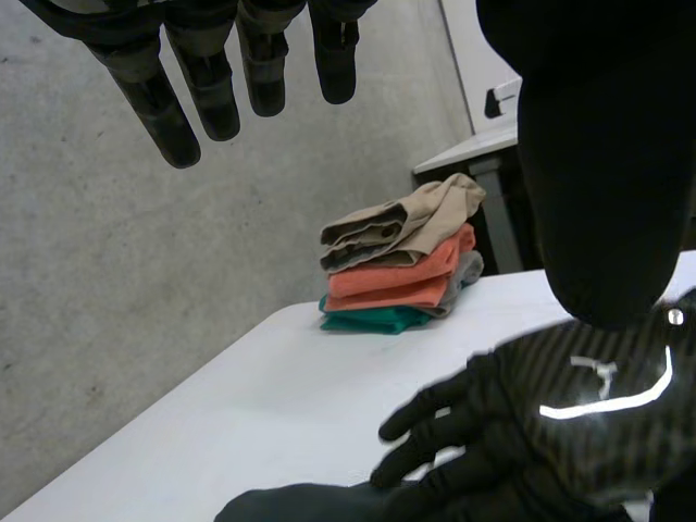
Which is farther out, pixel x=148, y=250 or pixel x=511, y=233?
pixel x=511, y=233
What is the distance between pixel x=325, y=394 and pixel x=96, y=481, measured point to point? A rough figure will do. Say it as you would aloud.
thirty-one centimetres
What depth does the camera see pixel x=77, y=283 at? A rough figure will do. Say it as you would aloud.
sixty-five centimetres
What depth does the camera see pixel x=325, y=394 at? A rough figure will do. Say it as you would aloud.
fifty-five centimetres
Could you estimate how far pixel x=14, y=163 is from the camera? A rough figure will do. Say it as you would aloud.
sixty centimetres
